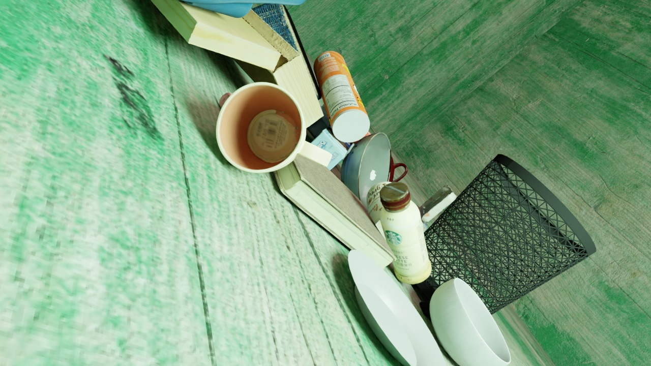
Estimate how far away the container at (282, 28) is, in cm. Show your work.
Edge pixels: (254, 7), (321, 98)
True size across the view ≈ 20.9 cm
Size in pixels = √((321 - 254)² + (98 - 7)²) = 113 px
Focal length ≈ 470 px
Depth = focal length × true size / size in pixels = 470 × 20.9 / 113 = 86.9 cm
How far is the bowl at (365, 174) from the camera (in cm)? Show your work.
Edge pixels: (388, 137), (345, 185)
True size across the view ≈ 11.4 cm
Size in pixels = √((388 - 345)² + (185 - 137)²) = 64 px
Depth = focal length × true size / size in pixels = 470 × 11.4 / 64 = 83.7 cm
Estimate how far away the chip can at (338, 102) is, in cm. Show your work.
Edge pixels: (325, 51), (355, 142)
True size across the view ≈ 16.9 cm
Size in pixels = √((355 - 325)² + (142 - 51)²) = 96 px
Depth = focal length × true size / size in pixels = 470 × 16.9 / 96 = 82.7 cm
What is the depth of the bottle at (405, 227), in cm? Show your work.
Edge pixels: (393, 181), (415, 284)
True size across the view ≈ 15.0 cm
Size in pixels = √((415 - 393)² + (284 - 181)²) = 105 px
Depth = focal length × true size / size in pixels = 470 × 15.0 / 105 = 67.1 cm
